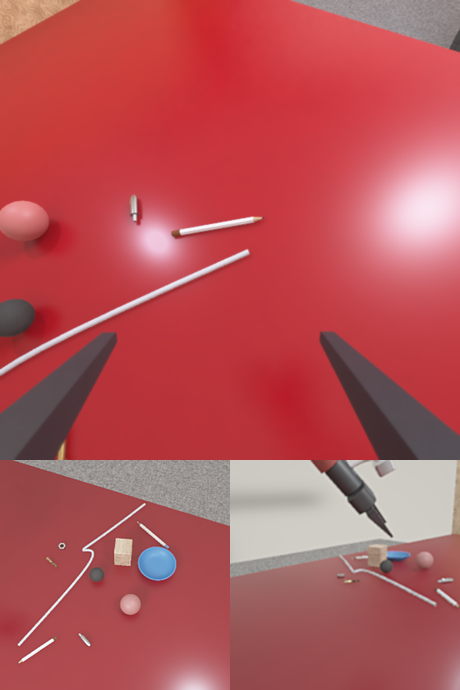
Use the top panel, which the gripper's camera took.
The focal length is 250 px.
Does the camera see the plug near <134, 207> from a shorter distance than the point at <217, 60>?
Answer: yep
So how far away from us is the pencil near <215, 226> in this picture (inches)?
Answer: 12.6 in
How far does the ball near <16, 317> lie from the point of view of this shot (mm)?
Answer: 287 mm
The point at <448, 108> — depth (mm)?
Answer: 343 mm
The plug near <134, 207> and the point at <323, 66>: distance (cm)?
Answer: 39.1 cm
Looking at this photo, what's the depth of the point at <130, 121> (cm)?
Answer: 46.6 cm
